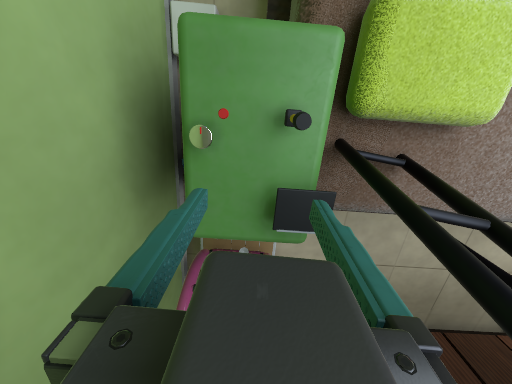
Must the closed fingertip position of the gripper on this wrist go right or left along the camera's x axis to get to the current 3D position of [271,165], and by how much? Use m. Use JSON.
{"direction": "right", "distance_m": 0.041}

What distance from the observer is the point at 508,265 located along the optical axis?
171.8 cm

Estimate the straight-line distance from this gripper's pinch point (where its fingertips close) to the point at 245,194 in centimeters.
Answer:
47.0

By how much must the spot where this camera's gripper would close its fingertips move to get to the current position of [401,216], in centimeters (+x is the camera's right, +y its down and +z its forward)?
(30.0, 4.2, 28.0)

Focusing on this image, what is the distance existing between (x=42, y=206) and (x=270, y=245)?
1133mm

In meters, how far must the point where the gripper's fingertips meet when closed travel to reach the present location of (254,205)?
0.48

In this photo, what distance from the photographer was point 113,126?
2.356 feet

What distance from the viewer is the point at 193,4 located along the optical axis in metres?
1.01

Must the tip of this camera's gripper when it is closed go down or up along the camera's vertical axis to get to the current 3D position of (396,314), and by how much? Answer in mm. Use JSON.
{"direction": "down", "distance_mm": 34}

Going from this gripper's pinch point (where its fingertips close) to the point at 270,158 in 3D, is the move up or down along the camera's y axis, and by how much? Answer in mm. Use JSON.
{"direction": "up", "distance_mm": 102}

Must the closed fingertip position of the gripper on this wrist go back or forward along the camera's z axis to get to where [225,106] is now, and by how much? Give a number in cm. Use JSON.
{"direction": "forward", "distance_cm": 37.9}

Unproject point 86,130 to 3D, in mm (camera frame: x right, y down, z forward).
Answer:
(-475, -172, 603)

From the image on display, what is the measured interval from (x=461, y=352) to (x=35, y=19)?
2.90 metres

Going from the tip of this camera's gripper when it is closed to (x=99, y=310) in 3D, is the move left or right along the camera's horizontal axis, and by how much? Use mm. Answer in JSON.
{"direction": "left", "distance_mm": 49}

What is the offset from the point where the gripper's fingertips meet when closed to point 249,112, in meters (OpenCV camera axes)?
(-0.019, -0.213, 0.384)

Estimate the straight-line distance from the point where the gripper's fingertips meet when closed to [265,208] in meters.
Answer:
0.49

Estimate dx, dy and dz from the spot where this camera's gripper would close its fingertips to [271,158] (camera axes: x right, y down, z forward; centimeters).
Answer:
(4.0, -10.2, 42.9)

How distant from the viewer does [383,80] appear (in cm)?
61.6

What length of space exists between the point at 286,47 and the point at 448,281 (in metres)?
2.25

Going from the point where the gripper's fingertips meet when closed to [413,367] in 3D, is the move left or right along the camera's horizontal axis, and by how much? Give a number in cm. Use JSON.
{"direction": "right", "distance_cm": 3.4}
